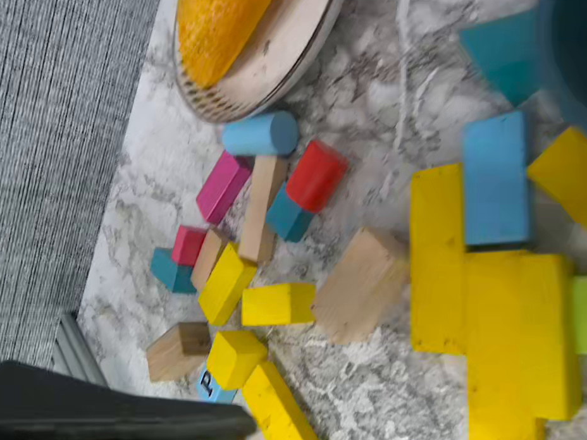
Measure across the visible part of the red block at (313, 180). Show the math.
Real size ≈ 4.1 cm
Opposite edges: (299, 205), (333, 148)
Apparent size = √((333 − 299)² + (205 − 148)²) = 66 px
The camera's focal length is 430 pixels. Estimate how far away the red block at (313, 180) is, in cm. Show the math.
Depth = focal length × real size ÷ apparent size = 430 × 4.1 ÷ 66 = 26.7 cm
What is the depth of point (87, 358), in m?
0.56
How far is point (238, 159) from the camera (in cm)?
36.0
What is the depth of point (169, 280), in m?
0.39
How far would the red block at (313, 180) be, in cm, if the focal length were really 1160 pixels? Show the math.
Depth = focal length × real size ÷ apparent size = 1160 × 4.1 ÷ 66 = 72.1 cm
